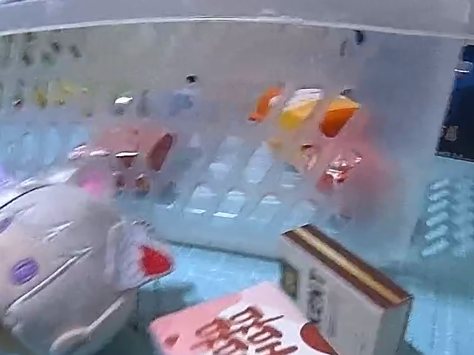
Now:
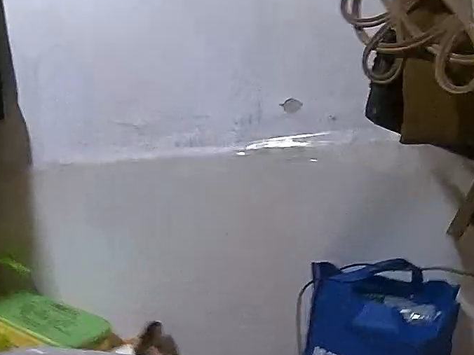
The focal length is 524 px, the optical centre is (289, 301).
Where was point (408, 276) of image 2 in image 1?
hidden
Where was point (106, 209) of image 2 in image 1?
out of view
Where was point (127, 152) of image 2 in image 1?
out of view
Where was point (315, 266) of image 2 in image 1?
hidden
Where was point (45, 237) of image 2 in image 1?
hidden
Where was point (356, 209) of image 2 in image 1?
out of view
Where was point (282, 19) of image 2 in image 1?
out of view
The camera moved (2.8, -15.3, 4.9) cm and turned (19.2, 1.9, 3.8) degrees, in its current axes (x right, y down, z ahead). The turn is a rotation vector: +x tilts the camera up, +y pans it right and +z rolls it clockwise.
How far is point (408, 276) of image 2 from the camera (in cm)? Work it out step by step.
Match in image 1: hidden, so can't triangulate
Depth ≈ 91.9 cm
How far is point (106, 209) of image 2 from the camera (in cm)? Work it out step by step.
Match in image 1: out of view, so can't triangulate
Depth ≈ 105.7 cm
